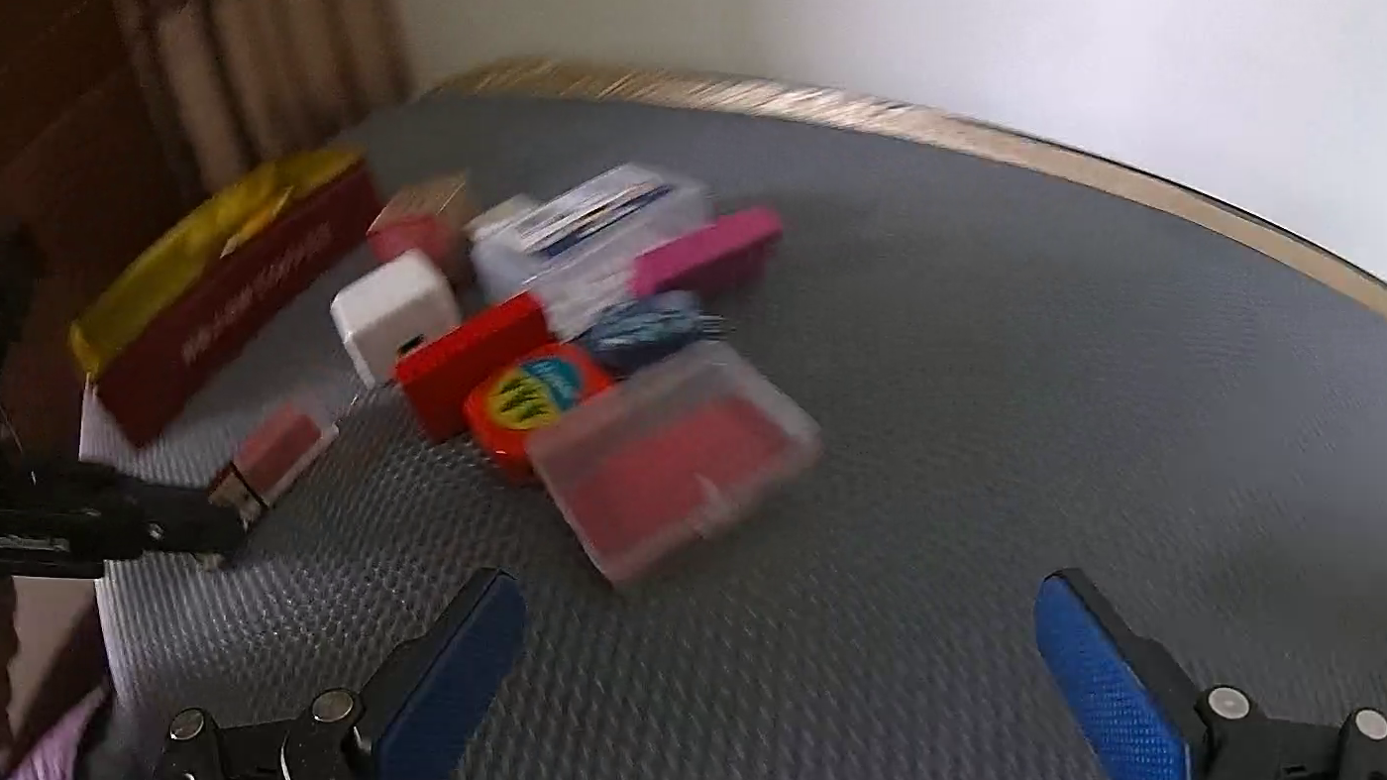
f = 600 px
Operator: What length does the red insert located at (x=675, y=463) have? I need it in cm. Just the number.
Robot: 6.2
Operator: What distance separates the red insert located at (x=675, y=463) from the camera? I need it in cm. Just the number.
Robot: 16.4
